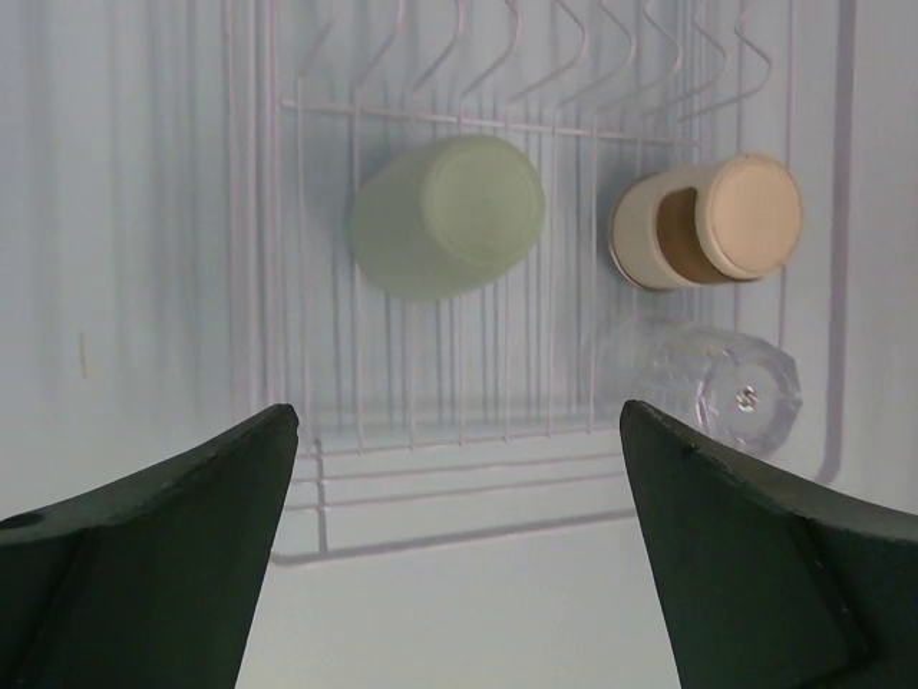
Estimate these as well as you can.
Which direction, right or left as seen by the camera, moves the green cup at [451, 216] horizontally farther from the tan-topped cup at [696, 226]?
left
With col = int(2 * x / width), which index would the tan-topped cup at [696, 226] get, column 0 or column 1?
column 1
